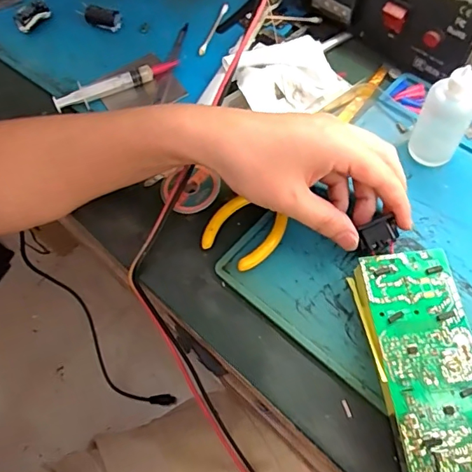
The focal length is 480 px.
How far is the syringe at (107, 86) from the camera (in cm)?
43.4
